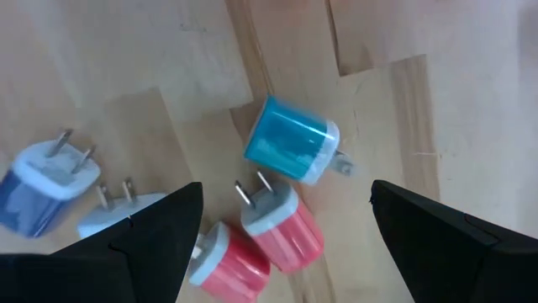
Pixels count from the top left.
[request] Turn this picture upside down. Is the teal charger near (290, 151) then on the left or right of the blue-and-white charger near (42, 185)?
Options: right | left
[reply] left
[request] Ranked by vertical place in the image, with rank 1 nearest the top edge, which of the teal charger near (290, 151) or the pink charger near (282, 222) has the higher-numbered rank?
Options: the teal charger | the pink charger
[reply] the pink charger
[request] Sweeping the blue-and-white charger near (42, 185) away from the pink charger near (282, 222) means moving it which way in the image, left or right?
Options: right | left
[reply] left
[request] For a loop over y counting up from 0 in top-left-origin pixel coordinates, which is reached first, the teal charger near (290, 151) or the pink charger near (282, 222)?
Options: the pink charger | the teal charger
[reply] the teal charger
